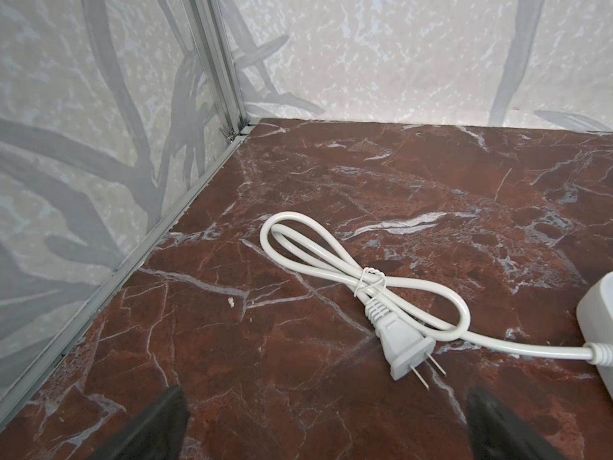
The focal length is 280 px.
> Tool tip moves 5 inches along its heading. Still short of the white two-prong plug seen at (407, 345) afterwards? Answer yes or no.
No
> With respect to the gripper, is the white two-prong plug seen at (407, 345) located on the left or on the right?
Right
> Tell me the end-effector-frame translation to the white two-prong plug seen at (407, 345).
1.9 inches right / 1.6 inches down / 2.4 inches forward
